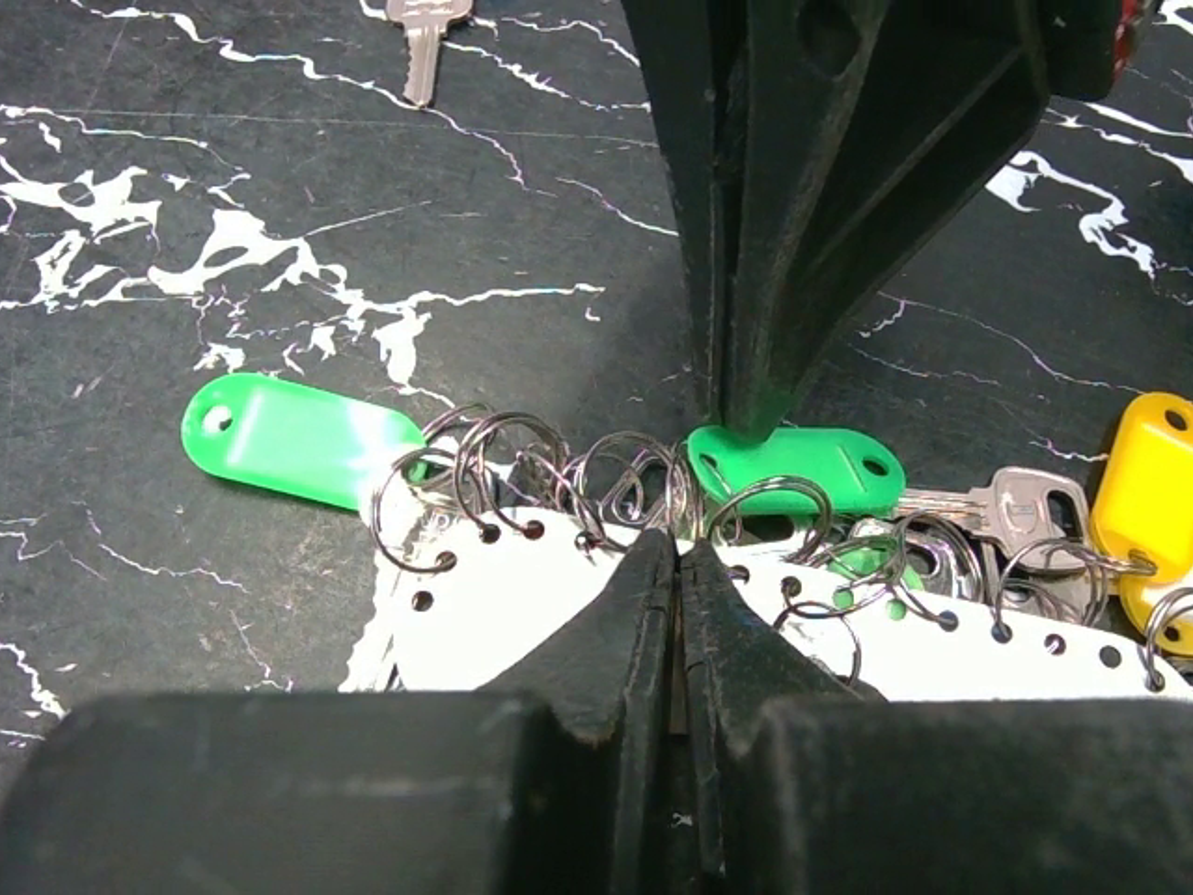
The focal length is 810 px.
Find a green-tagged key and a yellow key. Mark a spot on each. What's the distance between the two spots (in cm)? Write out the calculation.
Green-tagged key: at (278, 437), depth ≈ 16.0 cm
Yellow key: at (1151, 504), depth ≈ 16.4 cm
Offset across the image ≈ 17.7 cm
Depth offset = 16.4 − 16.0 = 0.4 cm
Distance = √(offset across the image² + depth offset²) = √(17.7² + 0.4²) = 17.7 cm
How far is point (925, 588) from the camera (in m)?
0.155
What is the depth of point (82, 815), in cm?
3.0
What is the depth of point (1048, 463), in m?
0.177
